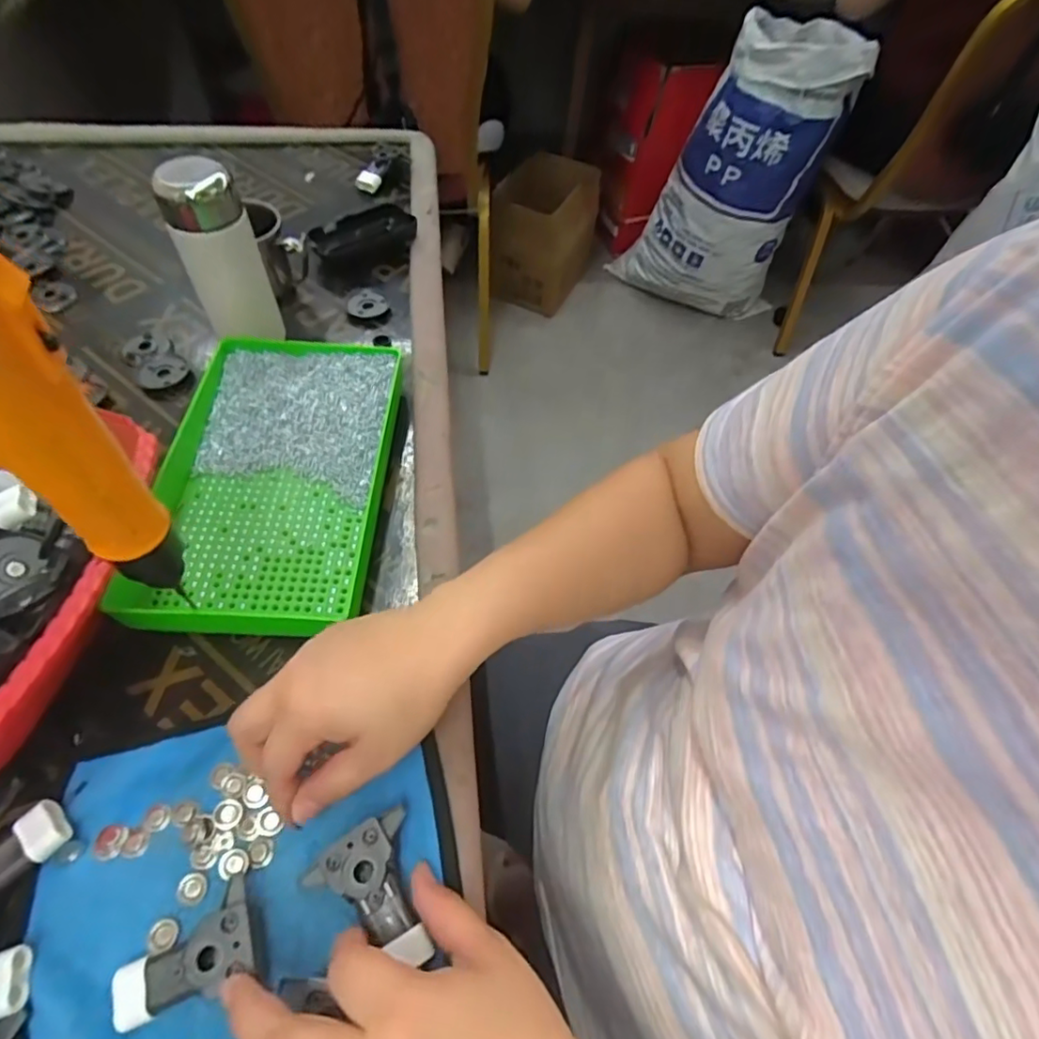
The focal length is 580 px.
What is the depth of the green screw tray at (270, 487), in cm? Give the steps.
Edge pixels: (109, 582), (366, 580)
True size ≈ 18.5 cm
Size in the image = sqrt((366 - 109)^2 + (582 - 580)^2) = 257 px
Depth = focal length * true size / size in the image = 580 * 18.5 / 257 = 41.8 cm
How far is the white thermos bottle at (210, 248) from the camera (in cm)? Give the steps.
Edge pixels: (182, 156), (254, 338)
True size ≈ 15.6 cm
Size in the image = sqrt((254 - 182)^2 + (338 - 156)^2) = 196 px
Depth = focal length * true size / size in the image = 580 * 15.6 / 196 = 46.2 cm
